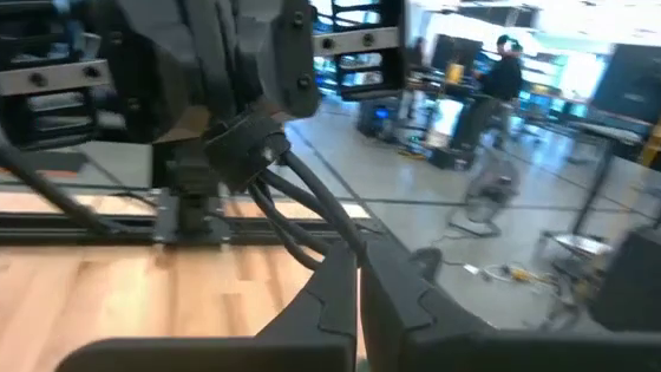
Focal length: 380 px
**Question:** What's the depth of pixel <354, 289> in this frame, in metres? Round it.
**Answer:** 0.07 metres

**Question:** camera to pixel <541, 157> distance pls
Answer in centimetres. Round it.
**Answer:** 569 centimetres

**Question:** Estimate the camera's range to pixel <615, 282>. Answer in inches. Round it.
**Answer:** 84 inches

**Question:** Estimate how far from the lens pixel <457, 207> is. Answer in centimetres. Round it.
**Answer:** 347 centimetres

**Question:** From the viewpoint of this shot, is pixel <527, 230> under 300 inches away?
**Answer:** yes

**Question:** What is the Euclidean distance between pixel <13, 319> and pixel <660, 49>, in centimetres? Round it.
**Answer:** 306 centimetres

